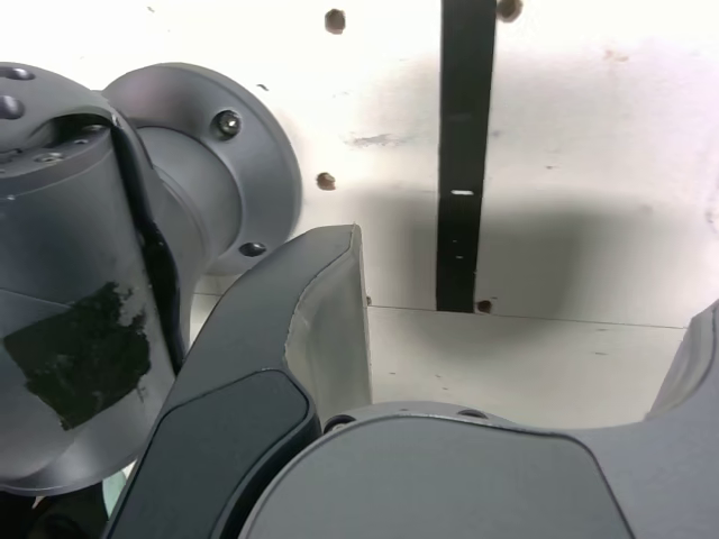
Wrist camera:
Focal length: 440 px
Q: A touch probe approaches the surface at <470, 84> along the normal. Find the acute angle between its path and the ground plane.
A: 89°
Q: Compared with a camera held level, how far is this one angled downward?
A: 55°
